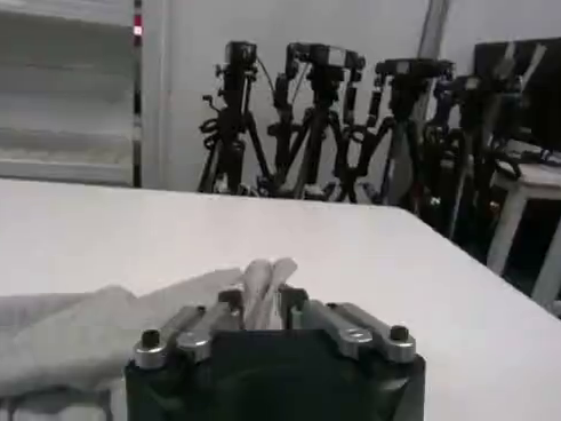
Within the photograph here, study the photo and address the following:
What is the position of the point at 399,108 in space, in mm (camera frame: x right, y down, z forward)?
(367, -317, 1210)

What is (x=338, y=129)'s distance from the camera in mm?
1206

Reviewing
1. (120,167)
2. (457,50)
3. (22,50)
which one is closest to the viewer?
(120,167)

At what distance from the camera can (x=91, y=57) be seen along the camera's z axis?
1.16m

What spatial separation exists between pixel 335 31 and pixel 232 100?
727mm

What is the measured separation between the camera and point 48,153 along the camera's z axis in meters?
0.99

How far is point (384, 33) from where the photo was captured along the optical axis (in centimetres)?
158.8

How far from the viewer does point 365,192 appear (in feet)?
4.55

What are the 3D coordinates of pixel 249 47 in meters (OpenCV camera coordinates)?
(-0.077, -0.399, 0.932)

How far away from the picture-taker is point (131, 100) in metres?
1.22

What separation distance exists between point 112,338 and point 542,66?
158.6 cm

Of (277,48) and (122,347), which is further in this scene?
(277,48)

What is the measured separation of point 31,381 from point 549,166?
5.631ft

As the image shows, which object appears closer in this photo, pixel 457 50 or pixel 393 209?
pixel 393 209

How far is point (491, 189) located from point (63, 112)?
1.39m

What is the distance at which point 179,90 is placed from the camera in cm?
138.1

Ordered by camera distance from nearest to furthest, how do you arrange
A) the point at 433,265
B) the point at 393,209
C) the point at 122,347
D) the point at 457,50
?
the point at 122,347 → the point at 433,265 → the point at 393,209 → the point at 457,50

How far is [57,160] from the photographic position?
928mm

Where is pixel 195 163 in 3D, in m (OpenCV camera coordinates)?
(-0.334, -0.186, 1.475)

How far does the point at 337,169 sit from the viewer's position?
1.29m

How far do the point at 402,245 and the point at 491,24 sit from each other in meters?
1.61

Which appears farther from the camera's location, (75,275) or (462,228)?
(462,228)

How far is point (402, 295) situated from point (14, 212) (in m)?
0.46
